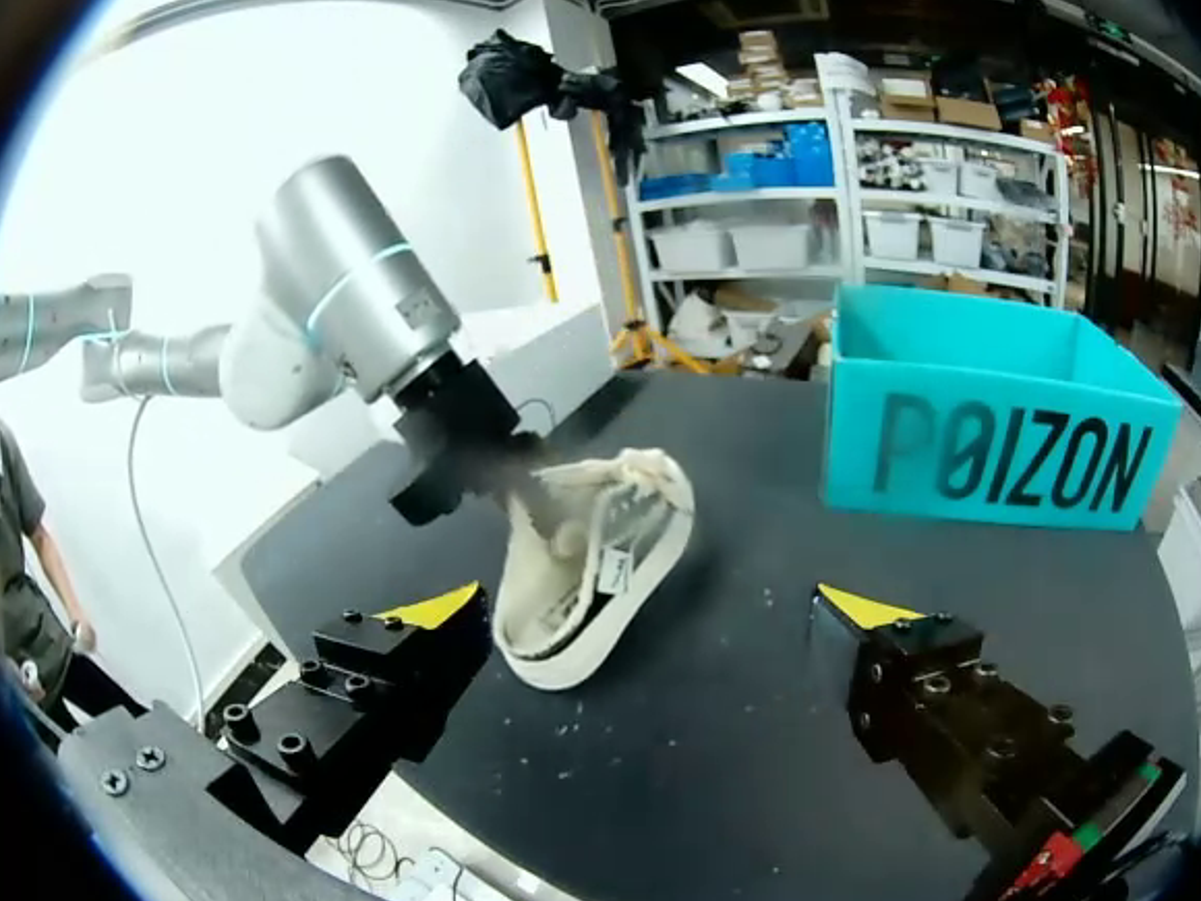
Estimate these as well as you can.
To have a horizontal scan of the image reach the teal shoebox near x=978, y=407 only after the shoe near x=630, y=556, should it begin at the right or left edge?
Left
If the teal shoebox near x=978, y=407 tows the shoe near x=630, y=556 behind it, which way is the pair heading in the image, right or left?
Right
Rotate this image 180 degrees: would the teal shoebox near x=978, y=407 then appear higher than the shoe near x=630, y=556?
No
